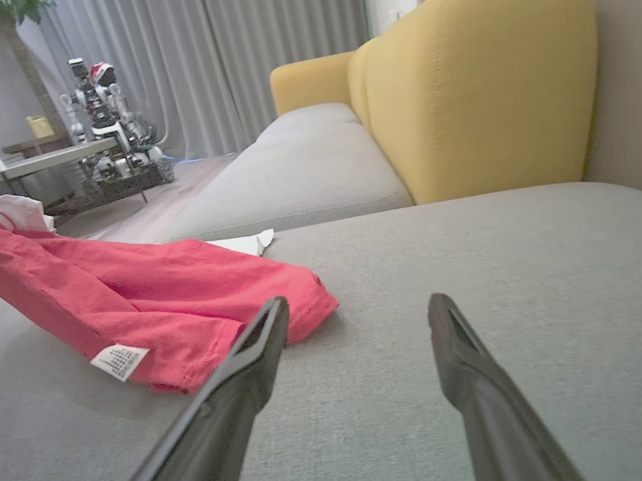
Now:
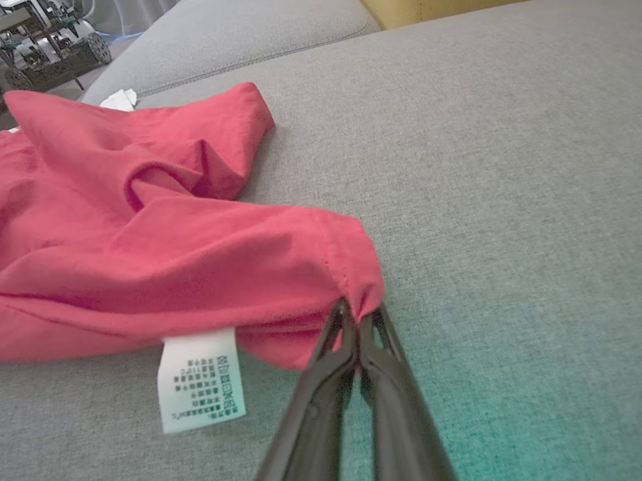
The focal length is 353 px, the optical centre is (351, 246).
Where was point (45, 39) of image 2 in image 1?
[123, 160]
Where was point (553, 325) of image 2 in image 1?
hidden
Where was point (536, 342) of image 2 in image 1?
hidden
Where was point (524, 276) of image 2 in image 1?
hidden
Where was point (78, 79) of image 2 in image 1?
[143, 193]
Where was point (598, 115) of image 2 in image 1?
[564, 306]
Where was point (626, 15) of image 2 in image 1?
[592, 218]
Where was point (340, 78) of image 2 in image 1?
[384, 254]
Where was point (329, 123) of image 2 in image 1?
[378, 293]
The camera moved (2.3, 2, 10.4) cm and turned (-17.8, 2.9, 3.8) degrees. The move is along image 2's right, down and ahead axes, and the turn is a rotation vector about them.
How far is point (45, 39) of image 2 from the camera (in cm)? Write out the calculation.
Same point in image 1: (123, 160)
Lens distortion: too large to triangulate
Estimated depth ≈ 217.4 cm
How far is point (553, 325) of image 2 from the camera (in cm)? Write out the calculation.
Same point in image 1: hidden, so can't triangulate
Estimated depth ≈ 12.6 cm
